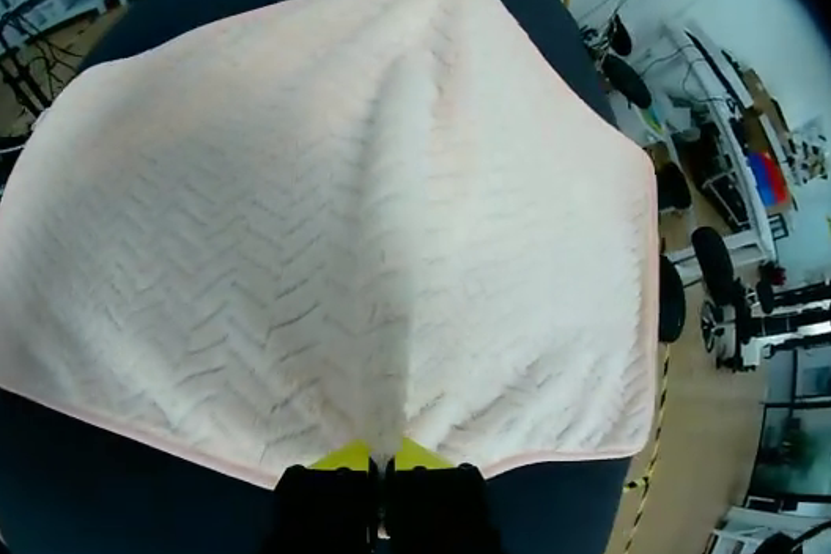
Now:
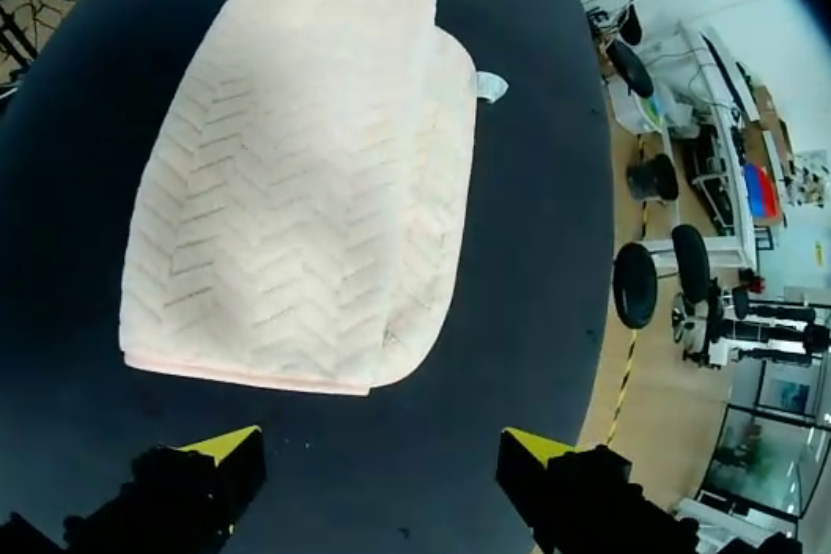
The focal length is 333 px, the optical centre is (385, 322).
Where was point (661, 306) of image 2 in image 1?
[690, 316]
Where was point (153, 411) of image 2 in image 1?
hidden
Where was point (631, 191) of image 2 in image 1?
hidden
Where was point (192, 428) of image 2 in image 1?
hidden
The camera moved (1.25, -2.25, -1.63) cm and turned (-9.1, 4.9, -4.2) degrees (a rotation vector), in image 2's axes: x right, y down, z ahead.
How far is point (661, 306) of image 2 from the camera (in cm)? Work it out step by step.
In image 1: (690, 316)
Lens distortion: too large to triangulate
Estimated depth ≈ 146.0 cm
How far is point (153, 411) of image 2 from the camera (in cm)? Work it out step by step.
In image 1: hidden, so can't triangulate
Estimated depth ≈ 18.7 cm
